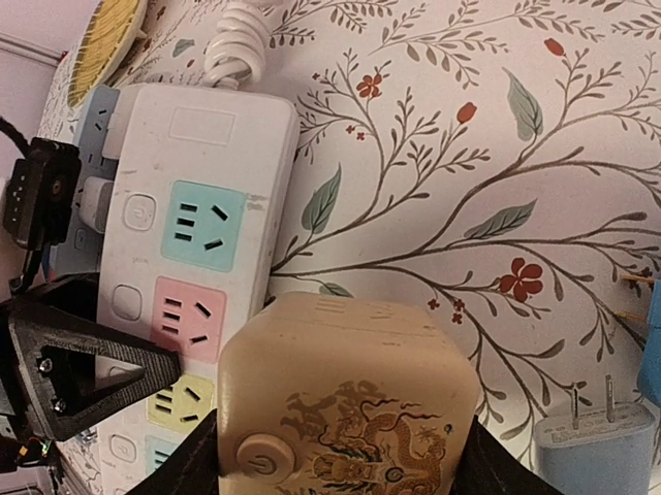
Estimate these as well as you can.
the plug seen at (x=593, y=453) left or right of hand = right
